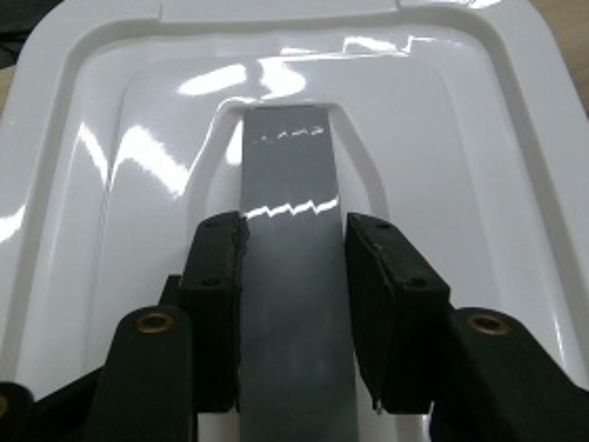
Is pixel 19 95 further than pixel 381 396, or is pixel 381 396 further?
pixel 19 95

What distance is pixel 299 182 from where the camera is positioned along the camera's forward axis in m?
0.105

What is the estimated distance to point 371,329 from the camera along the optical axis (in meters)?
0.084

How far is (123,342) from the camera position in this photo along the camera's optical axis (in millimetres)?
63

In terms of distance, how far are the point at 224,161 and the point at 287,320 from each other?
0.051 m

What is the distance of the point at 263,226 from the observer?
99mm

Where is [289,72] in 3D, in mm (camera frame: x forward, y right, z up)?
(144, -2, 46)

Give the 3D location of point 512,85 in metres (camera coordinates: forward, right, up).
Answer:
(0.141, 0.064, 0.040)

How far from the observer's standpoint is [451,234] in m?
0.115

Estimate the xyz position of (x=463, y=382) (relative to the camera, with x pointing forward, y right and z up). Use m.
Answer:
(0.064, 0.023, -0.022)

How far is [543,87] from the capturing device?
0.138 meters

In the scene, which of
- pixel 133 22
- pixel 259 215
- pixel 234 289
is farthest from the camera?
pixel 133 22

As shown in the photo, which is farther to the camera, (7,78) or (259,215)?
(7,78)

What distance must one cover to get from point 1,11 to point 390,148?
183.4 centimetres

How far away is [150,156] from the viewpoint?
12.4 cm

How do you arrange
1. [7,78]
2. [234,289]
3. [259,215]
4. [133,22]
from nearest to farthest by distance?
[234,289]
[259,215]
[133,22]
[7,78]

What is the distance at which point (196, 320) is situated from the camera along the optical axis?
74mm

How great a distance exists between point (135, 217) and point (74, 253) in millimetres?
17

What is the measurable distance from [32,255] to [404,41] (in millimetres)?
131

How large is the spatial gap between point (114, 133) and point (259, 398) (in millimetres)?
86

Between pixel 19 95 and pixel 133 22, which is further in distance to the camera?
pixel 133 22

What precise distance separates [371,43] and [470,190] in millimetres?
63

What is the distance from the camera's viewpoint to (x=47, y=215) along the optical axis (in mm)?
109
